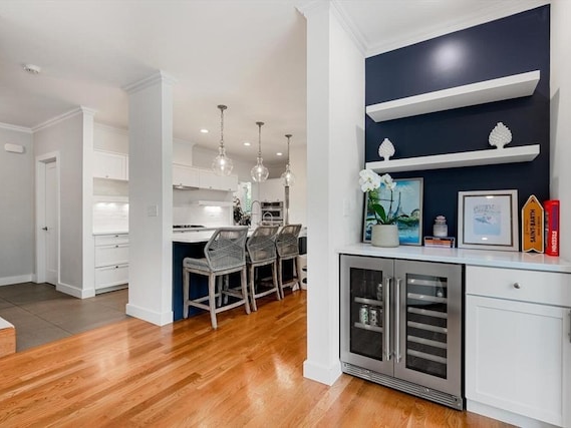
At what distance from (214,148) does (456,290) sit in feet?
19.2

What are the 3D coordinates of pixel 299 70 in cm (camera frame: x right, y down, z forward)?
(14, -144, 307)

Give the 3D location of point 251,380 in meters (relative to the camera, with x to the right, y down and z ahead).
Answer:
(-0.23, 1.14, 2.10)

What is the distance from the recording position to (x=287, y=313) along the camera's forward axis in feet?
11.5

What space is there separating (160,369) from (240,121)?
3.63 meters

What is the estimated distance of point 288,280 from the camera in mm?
4699

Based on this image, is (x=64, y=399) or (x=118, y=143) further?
(x=118, y=143)

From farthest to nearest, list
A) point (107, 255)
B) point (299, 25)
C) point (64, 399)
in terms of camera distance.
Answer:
1. point (107, 255)
2. point (299, 25)
3. point (64, 399)

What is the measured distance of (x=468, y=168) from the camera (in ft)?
7.24

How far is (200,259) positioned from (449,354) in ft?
7.99

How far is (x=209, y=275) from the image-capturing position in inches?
121

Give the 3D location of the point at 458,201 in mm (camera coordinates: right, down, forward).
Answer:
(1244, -87, 2205)

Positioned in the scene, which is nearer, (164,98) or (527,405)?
(527,405)

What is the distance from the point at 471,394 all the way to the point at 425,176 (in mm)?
1444

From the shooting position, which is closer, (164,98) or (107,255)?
(164,98)

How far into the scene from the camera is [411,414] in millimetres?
1736

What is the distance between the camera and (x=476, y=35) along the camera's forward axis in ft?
7.18

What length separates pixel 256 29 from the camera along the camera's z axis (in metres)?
2.39

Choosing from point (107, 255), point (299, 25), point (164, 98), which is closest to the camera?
point (299, 25)

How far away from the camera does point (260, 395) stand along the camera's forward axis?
6.32 feet

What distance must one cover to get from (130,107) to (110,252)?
223 cm

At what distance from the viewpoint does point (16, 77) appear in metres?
3.21

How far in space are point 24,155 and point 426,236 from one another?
6.05m
